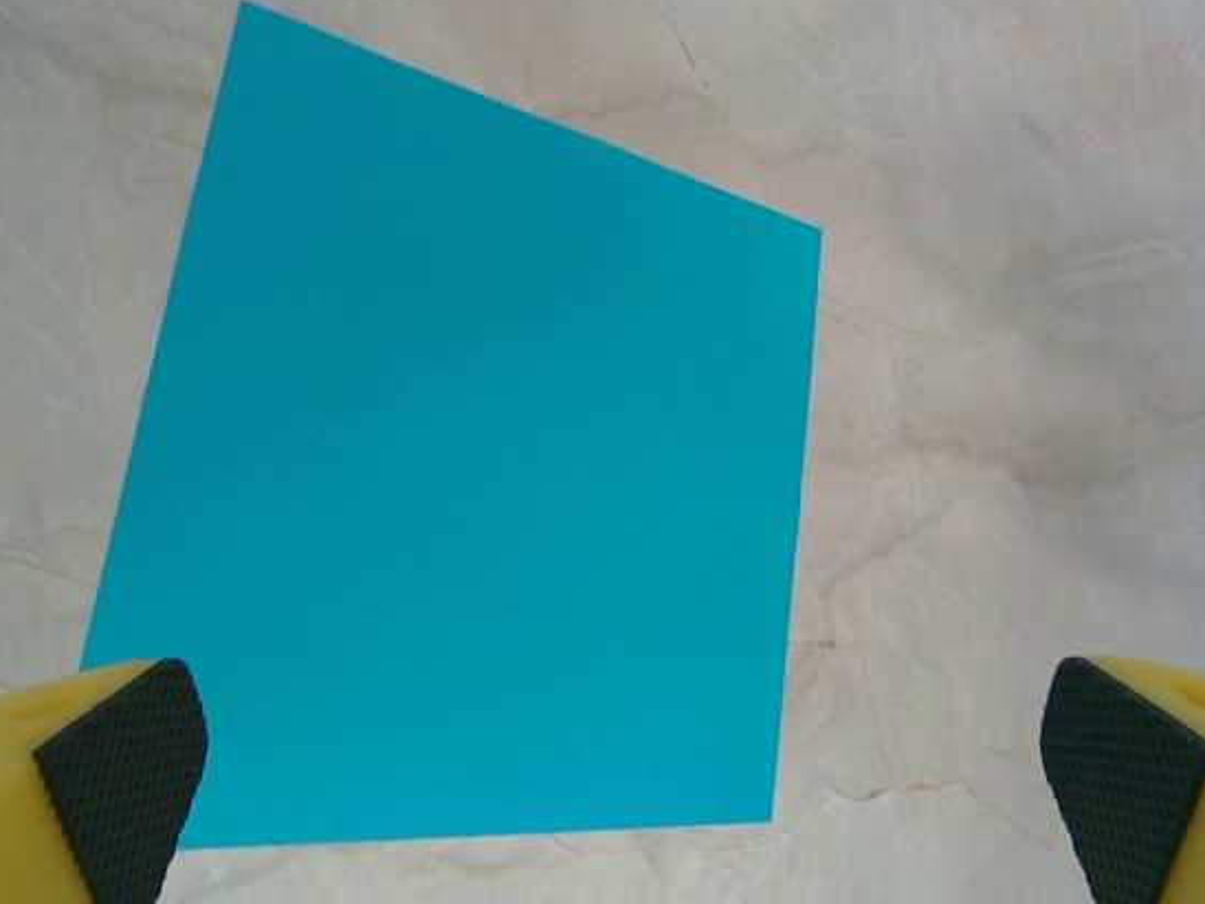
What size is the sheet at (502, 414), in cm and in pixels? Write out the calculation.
True span ≈ 19.7 cm
Opposite edges: (402, 839), (570, 131)
Span in pixels = sqrt((570 - 402)^2 + (839 - 131)^2) = 728 px
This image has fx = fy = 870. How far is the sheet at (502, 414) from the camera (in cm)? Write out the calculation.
Depth = focal length * true span / span in pixels = 870 * 19.7 / 728 = 23.5 cm
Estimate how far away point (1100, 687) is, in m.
0.082
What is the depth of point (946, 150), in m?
0.348
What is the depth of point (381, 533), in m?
0.216
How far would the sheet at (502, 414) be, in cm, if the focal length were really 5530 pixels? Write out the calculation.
Depth = focal length * true span / span in pixels = 5530 * 19.7 / 728 = 149.6 cm
